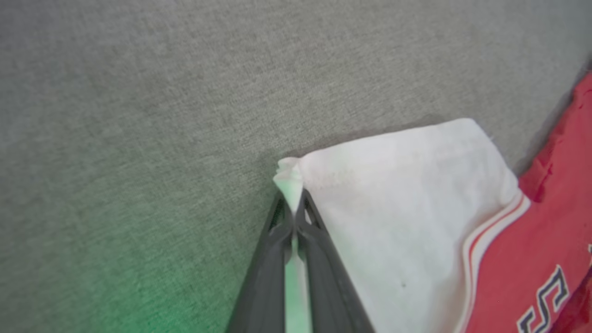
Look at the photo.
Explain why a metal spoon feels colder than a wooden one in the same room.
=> Metal conducts heat away from your hand faster than wood does.
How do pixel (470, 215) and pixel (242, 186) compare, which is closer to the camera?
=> Pixel (242, 186) is nearer the lens.
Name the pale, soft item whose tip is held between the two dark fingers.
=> A white piece of cloth
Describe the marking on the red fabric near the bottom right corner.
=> A white angular, geometric line pattern
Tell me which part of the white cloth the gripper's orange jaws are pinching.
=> The jaws are dark grey, not orange; they're pinching its corner.
